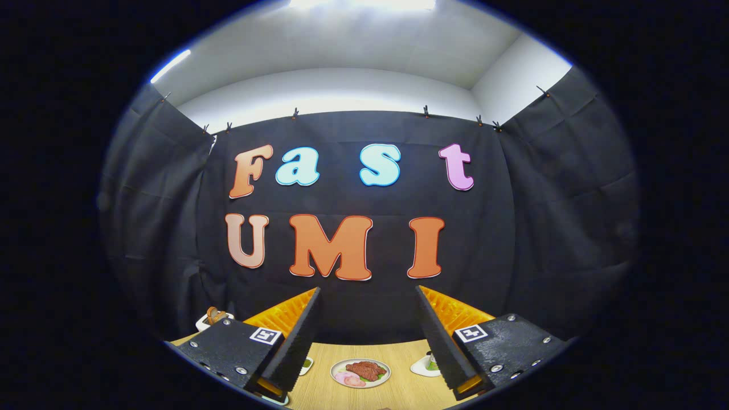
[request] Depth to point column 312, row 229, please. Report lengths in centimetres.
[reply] approx. 76.1 centimetres
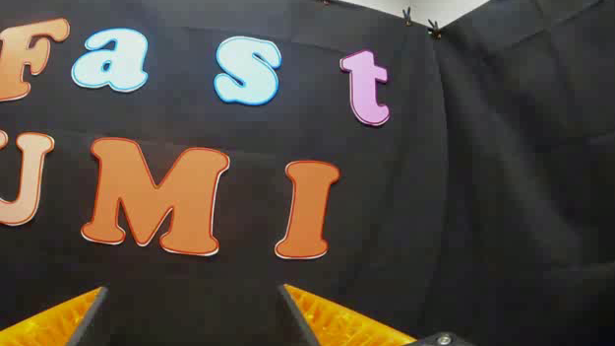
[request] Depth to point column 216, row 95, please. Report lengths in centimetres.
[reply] approx. 80.9 centimetres
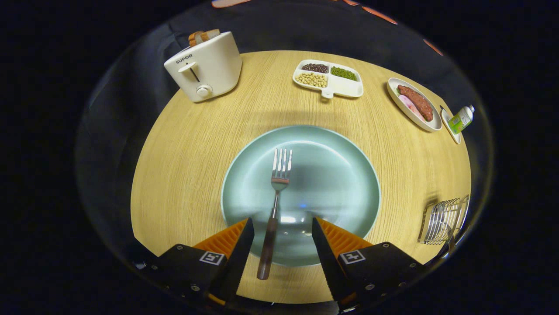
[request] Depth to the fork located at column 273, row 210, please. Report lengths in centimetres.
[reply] approx. 17.5 centimetres
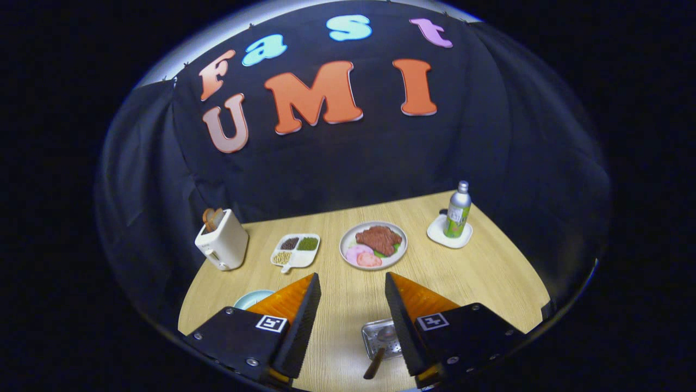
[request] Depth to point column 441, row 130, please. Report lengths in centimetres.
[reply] approx. 61.2 centimetres
